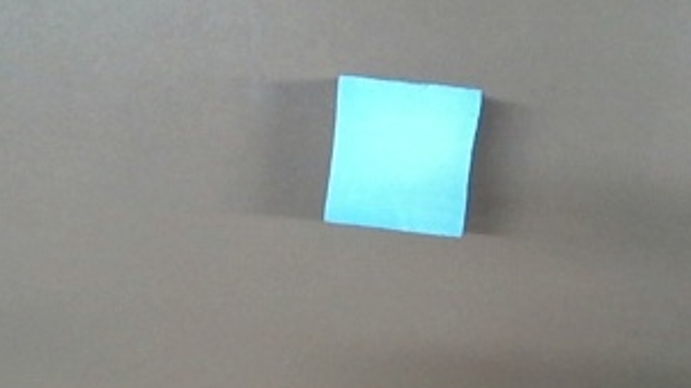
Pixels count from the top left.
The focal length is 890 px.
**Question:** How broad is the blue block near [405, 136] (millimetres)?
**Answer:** 57 millimetres.

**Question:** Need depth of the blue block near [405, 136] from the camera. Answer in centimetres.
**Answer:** 36.5 centimetres.

